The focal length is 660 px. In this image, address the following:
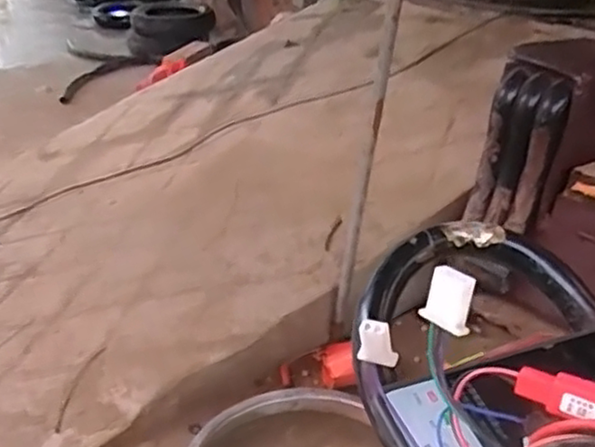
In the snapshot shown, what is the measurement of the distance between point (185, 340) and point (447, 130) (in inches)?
32.59

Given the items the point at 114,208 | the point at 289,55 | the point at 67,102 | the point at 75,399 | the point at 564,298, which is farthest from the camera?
the point at 67,102

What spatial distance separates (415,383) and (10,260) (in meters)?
1.42

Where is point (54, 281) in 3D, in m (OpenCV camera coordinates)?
(-0.532, 0.127, 1.430)

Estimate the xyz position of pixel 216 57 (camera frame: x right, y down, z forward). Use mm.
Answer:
(-269, -537, 2242)

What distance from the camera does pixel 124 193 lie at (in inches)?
68.01

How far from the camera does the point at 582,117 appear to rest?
1.16 meters

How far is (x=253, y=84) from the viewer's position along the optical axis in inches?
81.32

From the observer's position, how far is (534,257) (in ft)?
1.29

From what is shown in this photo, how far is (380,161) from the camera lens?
165.6cm

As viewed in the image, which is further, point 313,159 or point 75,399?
point 313,159

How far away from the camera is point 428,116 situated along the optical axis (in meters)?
1.68

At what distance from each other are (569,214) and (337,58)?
3.577 feet

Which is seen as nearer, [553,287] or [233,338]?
[553,287]

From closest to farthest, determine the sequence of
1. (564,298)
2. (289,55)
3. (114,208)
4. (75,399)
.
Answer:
1. (564,298)
2. (75,399)
3. (114,208)
4. (289,55)

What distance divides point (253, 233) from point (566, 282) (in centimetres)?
103.8

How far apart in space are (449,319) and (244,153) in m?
1.62

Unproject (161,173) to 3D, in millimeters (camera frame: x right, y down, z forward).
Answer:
(-365, -129, 1786)

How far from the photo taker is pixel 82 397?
1.12m

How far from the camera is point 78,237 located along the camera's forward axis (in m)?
1.57

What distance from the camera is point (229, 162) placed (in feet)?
5.91

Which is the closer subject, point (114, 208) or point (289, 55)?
point (114, 208)

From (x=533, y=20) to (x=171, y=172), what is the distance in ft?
3.82
